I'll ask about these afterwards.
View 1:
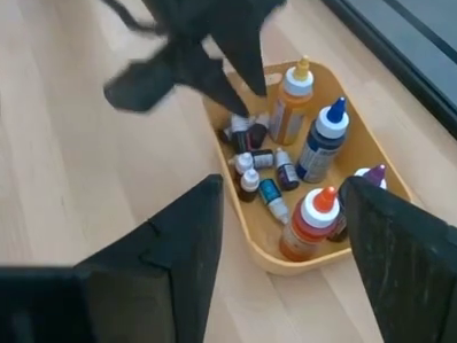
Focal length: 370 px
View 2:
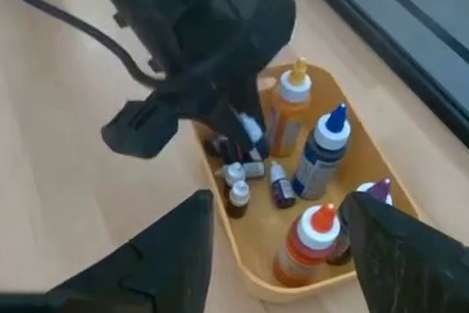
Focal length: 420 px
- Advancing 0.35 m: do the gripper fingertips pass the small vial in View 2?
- yes
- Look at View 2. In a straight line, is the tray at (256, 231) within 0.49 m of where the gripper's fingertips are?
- yes
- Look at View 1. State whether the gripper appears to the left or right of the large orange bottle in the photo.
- left
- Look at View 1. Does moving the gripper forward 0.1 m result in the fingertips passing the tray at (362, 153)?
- no
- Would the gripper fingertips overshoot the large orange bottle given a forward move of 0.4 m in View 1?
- yes
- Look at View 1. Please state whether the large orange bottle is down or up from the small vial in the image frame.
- up
